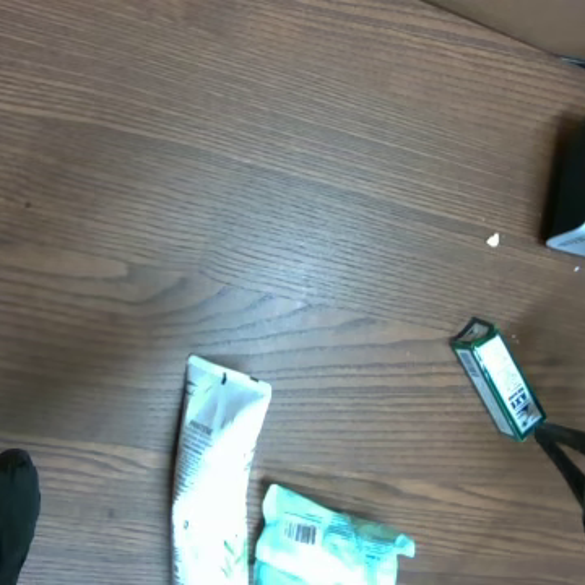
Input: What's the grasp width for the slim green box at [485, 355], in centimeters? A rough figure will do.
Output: I'd say 4 centimeters.
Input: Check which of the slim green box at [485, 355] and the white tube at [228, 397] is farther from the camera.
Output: My answer is the slim green box.
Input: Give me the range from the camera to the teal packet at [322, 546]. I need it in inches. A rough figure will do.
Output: Its depth is about 14 inches.
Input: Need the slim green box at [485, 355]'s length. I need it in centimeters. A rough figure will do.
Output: My estimate is 10 centimeters.
